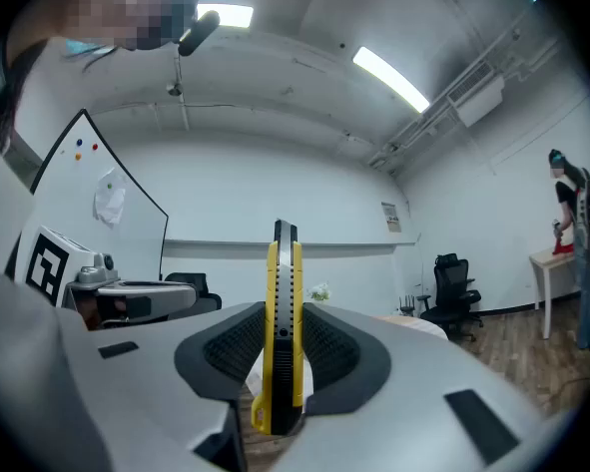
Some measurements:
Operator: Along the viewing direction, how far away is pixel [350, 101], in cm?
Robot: Around 172.4 cm.
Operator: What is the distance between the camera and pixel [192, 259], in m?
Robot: Around 1.330 m.
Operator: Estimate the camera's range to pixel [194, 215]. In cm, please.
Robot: Around 137.3 cm.
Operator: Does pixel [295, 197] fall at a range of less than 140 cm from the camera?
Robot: No.
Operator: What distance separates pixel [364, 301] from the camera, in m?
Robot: Around 1.896 m.
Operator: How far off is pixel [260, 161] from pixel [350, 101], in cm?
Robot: Around 165.0 cm.
